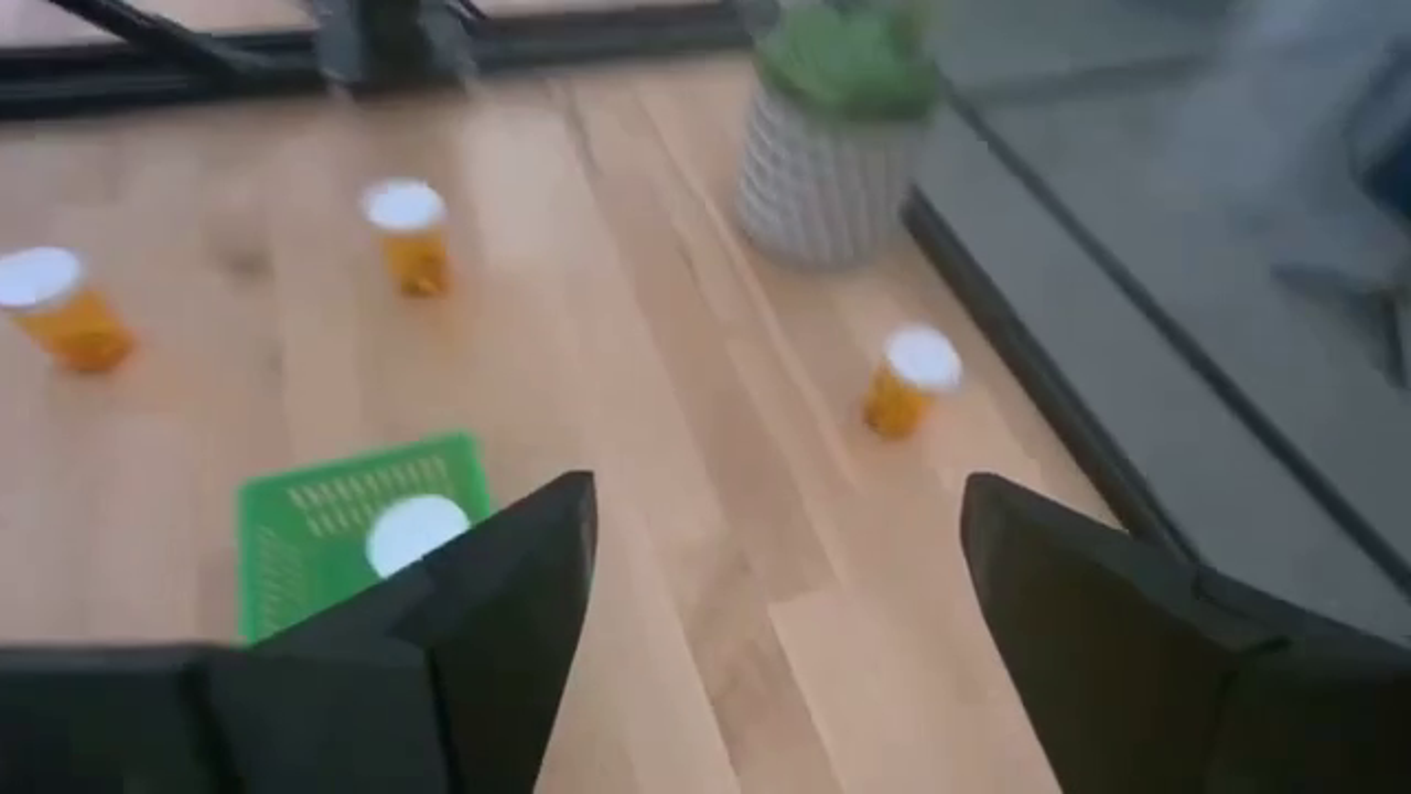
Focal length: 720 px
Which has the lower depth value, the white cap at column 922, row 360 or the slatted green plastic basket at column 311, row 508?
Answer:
the slatted green plastic basket
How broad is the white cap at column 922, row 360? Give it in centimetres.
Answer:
4.3 centimetres
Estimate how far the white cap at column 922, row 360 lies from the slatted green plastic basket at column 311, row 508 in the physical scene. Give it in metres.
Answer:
0.348 metres
